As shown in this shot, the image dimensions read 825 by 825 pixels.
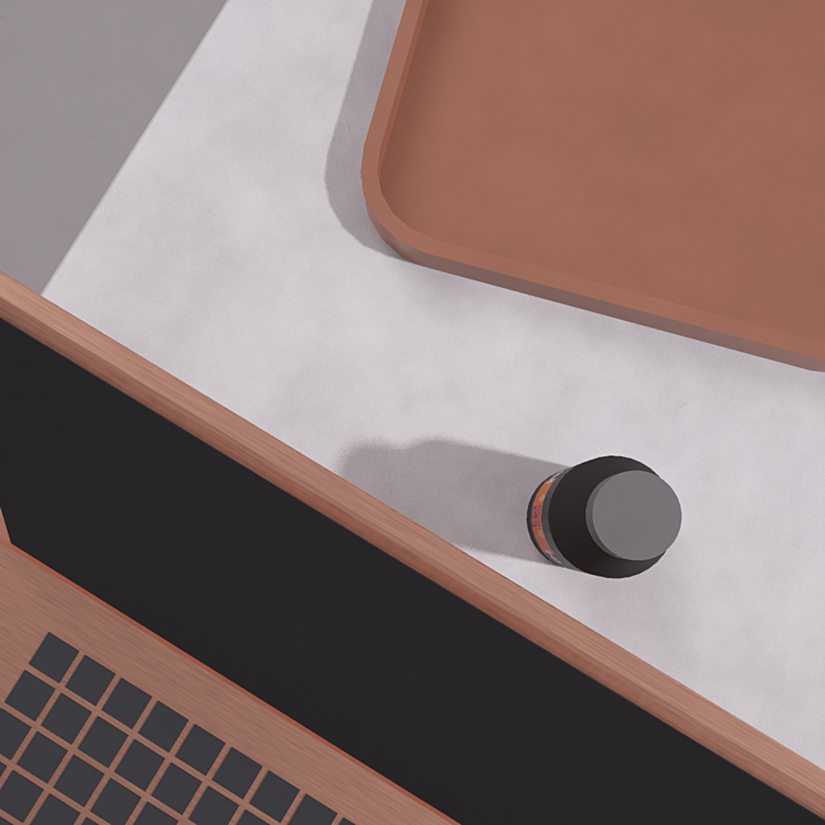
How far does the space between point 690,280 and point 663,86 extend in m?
0.10

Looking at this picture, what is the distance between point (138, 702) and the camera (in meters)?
0.43

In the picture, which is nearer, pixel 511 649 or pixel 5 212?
pixel 511 649

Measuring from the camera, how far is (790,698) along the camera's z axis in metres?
0.45

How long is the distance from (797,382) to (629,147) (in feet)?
0.45

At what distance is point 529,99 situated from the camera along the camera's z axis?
1.562 feet

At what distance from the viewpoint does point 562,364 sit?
464 mm

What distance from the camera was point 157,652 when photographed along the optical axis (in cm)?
43.7

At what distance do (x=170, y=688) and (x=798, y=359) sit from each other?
31.6 centimetres

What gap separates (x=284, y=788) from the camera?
429 millimetres

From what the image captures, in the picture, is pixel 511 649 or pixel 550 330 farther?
pixel 550 330

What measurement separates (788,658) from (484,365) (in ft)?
0.63

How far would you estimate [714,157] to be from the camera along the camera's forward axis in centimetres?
47.3

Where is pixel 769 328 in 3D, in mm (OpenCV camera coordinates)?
(159, -37, 442)

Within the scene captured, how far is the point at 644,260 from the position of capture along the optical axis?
0.47 meters

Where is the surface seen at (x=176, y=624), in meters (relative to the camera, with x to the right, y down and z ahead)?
(-0.096, 0.086, 0.403)

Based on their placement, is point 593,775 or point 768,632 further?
point 768,632
